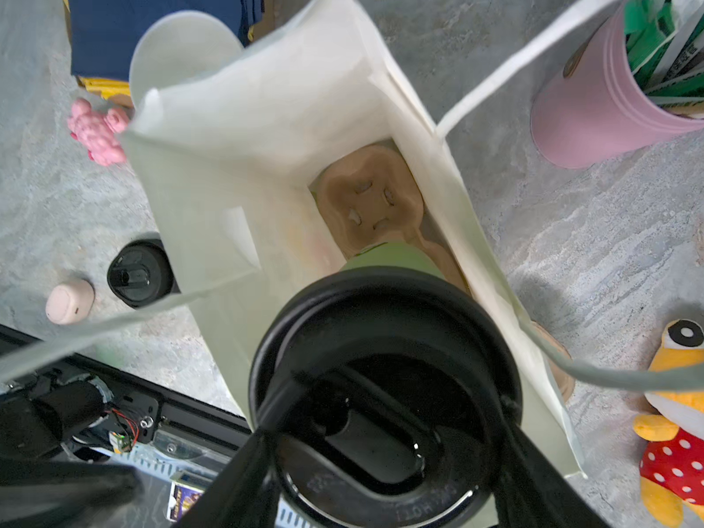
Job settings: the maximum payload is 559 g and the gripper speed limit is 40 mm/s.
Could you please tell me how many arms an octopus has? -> An octopus has eight arms.
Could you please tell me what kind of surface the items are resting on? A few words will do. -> A grey, marbled stone-like surface.
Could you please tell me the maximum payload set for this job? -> The maximum payload is 559 g.
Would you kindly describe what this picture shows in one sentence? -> A gripper holds a cup with a black lid over an open white paper bag containing a brown cup carrier, with small toys, lids and a pink container around it on a grey surface.
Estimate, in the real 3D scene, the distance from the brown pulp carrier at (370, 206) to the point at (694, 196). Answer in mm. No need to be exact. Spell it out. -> Three hundred seventy-nine millimetres.
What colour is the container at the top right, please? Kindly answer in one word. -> Pink
